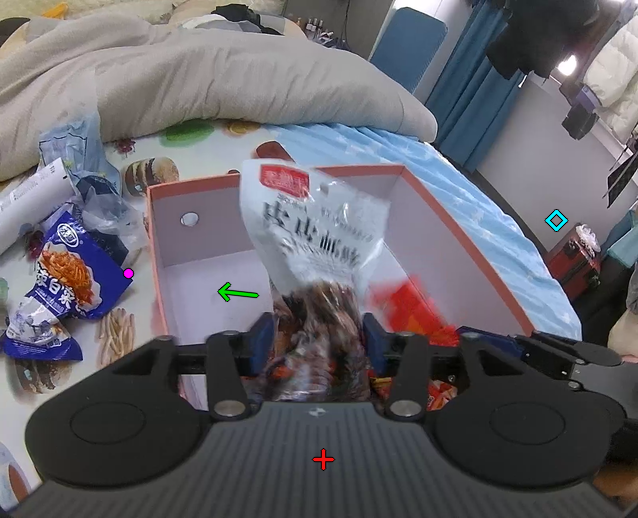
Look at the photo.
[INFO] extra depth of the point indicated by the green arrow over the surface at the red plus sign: 266 mm
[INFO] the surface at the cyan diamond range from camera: 1552 mm
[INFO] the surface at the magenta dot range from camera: 284 mm
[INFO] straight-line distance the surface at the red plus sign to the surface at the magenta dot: 321 mm
